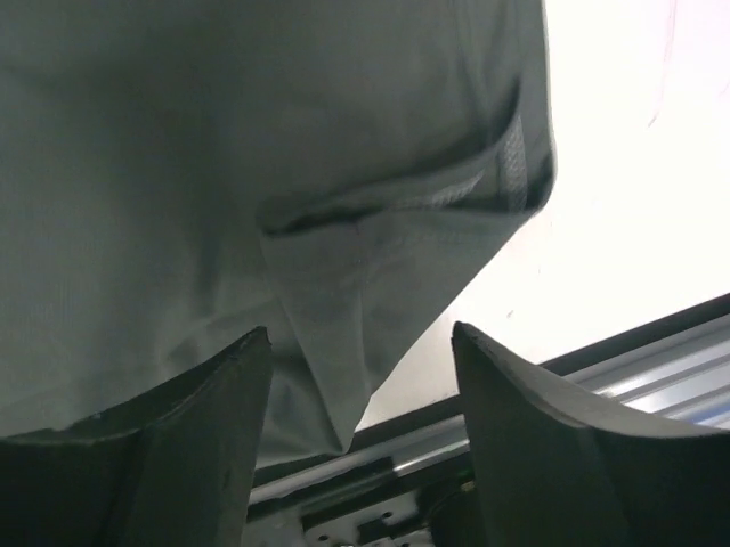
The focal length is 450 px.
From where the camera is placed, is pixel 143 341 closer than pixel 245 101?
No

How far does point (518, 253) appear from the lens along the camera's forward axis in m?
0.192

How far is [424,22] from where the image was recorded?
138mm

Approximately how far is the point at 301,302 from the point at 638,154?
149 mm

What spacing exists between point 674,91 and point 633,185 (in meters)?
0.037

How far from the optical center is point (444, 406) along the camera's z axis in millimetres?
235

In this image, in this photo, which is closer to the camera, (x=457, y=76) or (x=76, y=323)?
(x=457, y=76)

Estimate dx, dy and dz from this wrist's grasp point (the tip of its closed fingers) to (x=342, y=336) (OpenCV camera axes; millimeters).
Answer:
(-9, 6, 40)

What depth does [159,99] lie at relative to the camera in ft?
0.448

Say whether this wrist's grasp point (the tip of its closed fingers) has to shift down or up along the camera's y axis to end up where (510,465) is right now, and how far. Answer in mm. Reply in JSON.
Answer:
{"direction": "down", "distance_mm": 21}

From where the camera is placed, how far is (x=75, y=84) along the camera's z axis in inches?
5.14

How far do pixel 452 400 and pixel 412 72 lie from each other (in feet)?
0.533

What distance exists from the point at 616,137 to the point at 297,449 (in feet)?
0.647

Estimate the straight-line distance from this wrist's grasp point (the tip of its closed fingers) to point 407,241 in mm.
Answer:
45

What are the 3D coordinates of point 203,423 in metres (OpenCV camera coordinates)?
(-0.032, 0.028, 0.086)

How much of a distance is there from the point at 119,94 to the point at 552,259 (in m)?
0.177

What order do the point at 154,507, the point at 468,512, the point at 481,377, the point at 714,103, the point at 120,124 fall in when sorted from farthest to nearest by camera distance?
1. the point at 468,512
2. the point at 714,103
3. the point at 120,124
4. the point at 481,377
5. the point at 154,507

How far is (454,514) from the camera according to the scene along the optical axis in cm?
24.0

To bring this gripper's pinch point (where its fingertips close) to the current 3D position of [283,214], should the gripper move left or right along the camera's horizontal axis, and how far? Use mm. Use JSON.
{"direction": "left", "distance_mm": 29}

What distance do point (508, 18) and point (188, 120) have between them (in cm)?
10.8

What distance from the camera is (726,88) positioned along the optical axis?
0.557ft

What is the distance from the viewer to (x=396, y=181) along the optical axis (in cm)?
16.3

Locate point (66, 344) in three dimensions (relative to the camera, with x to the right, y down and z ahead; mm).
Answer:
(-125, 27, 182)

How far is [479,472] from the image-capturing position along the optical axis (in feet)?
0.388

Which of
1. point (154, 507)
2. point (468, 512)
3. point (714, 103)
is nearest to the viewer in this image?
point (154, 507)

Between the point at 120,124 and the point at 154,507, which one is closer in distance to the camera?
the point at 154,507

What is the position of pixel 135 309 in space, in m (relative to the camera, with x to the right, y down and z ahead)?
(-0.093, 0.011, 0.176)
